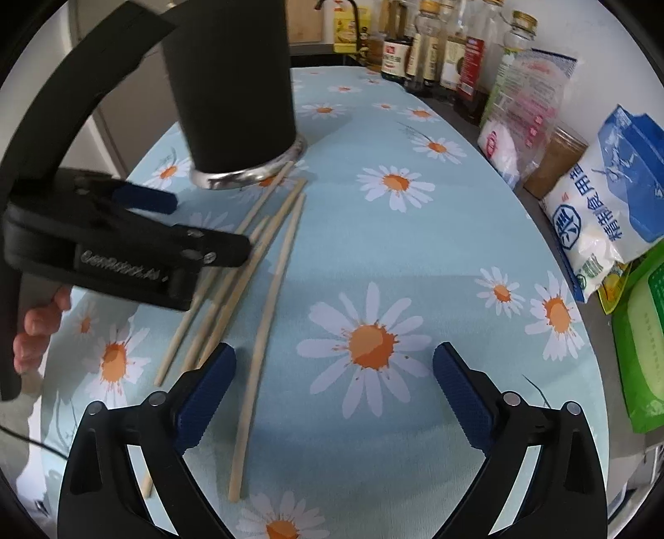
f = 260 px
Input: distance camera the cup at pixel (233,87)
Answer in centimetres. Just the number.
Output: 13.2
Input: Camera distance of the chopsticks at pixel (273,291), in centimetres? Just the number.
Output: 13.8
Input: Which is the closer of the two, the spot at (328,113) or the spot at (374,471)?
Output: spot at (374,471)
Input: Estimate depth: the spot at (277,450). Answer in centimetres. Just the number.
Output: 9.2
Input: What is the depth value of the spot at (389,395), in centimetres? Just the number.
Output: 10.7
